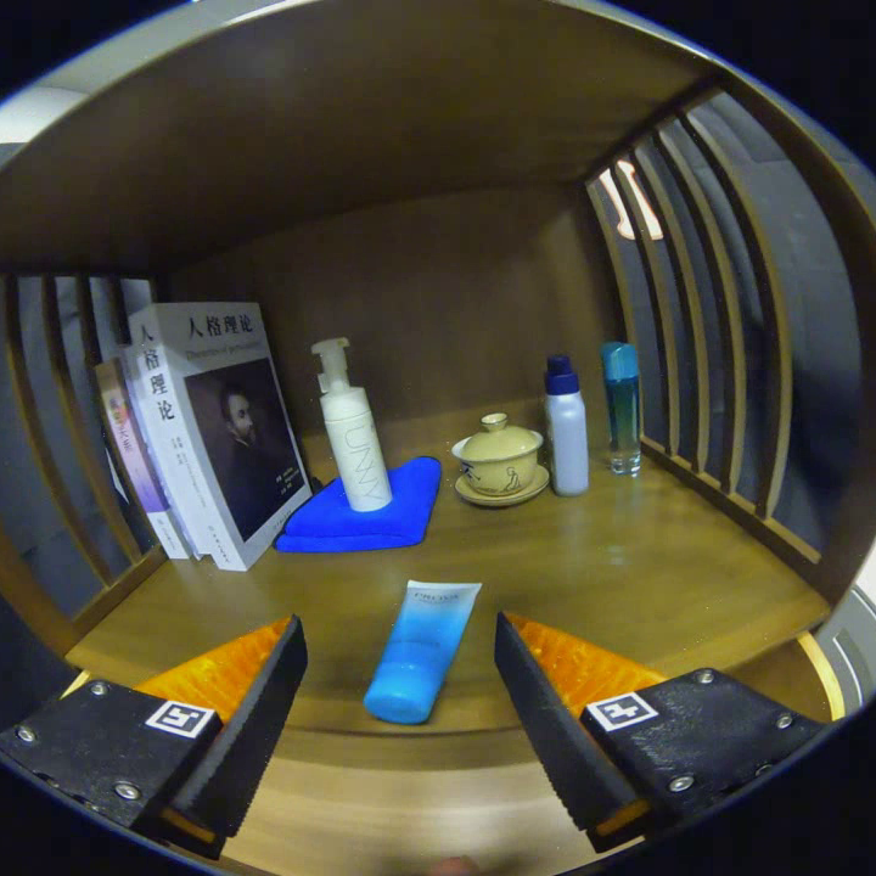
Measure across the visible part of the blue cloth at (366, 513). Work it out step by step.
Real span ≈ 14.9 cm
Edges: (279, 537), (435, 495)
Span in pixels = sqrt((435 - 279)^2 + (537 - 495)^2) = 162 px
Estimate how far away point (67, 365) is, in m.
0.264
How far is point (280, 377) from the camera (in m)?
0.444
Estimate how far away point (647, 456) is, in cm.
36.5
